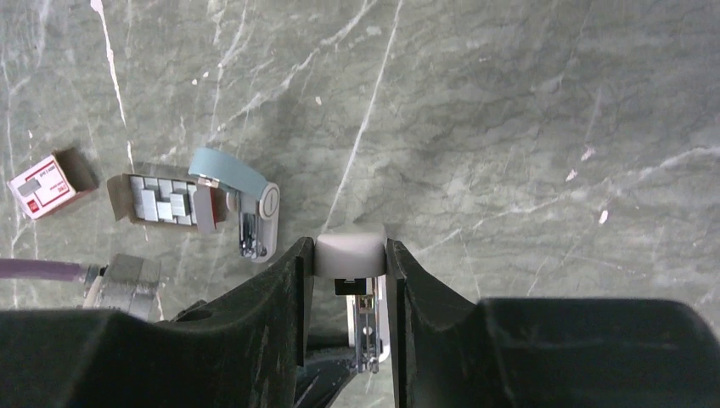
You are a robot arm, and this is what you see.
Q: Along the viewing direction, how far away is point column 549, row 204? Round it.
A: ~22 centimeters.
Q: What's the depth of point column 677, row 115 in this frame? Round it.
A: ~19 centimeters.
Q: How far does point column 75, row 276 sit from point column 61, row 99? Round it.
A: ~18 centimeters.
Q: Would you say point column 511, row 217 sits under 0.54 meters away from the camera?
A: Yep.
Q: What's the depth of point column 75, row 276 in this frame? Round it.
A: ~19 centimeters.
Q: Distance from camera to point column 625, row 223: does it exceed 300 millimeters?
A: Nope.
